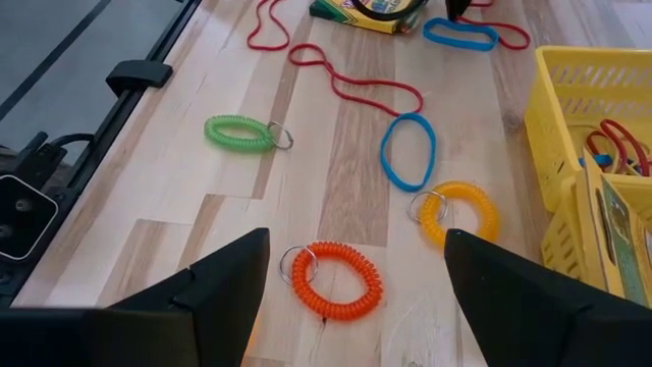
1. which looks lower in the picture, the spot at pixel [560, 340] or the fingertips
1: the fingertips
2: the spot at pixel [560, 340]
2: the spot at pixel [560, 340]
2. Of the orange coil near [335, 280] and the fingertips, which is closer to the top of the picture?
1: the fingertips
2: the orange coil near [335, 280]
1: the fingertips
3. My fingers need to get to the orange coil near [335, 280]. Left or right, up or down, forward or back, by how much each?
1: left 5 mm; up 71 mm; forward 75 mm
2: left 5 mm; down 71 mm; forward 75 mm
2: left 5 mm; down 71 mm; forward 75 mm
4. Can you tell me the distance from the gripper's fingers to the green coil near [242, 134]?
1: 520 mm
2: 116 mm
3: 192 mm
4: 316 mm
3: 192 mm
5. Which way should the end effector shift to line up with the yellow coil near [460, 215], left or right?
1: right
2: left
1: right
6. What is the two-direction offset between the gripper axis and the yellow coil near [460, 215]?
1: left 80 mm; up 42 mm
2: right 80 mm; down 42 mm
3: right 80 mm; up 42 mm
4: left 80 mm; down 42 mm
2: right 80 mm; down 42 mm
